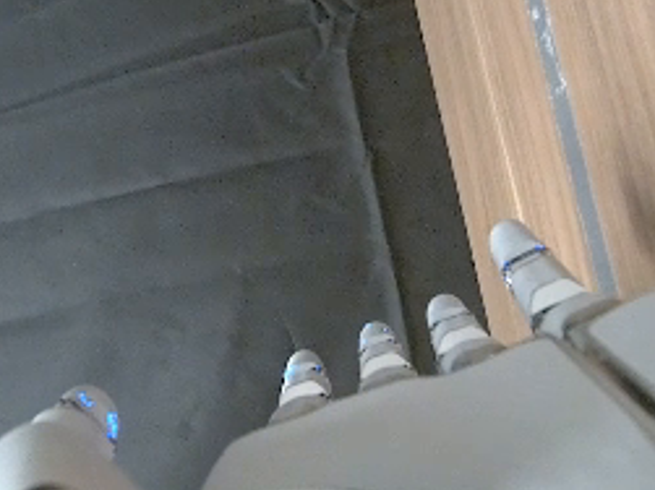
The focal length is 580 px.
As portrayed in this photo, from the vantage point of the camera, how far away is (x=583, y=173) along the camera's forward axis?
25.5 centimetres

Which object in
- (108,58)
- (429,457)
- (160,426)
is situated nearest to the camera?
(429,457)

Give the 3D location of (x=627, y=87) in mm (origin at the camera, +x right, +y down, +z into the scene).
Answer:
(100, -49, 202)

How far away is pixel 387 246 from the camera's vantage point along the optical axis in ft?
1.648

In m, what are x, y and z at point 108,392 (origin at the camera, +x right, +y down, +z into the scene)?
(-0.194, 0.118, 0.499)

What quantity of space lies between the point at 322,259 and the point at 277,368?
0.094m

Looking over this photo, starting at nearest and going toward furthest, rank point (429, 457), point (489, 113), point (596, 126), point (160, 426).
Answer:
point (429, 457) < point (596, 126) < point (489, 113) < point (160, 426)

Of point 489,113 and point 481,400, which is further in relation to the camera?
point 489,113

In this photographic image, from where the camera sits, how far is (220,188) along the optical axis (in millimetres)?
514

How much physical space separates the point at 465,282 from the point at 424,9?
0.696 feet

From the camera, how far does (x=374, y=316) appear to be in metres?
0.497

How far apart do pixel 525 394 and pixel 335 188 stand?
445 mm

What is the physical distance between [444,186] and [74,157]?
1.107 feet

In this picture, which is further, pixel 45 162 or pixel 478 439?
pixel 45 162

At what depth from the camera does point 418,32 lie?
20.51 inches

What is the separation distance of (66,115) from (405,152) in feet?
1.037

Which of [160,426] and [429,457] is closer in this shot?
[429,457]

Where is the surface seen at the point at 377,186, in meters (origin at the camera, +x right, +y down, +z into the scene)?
(0.041, -0.047, 0.508)

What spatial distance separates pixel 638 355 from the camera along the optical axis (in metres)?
0.072

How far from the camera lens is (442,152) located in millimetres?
510

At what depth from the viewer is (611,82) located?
0.212 meters

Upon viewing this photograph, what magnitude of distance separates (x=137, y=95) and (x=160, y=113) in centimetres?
2.9

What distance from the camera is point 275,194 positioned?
1.677 feet
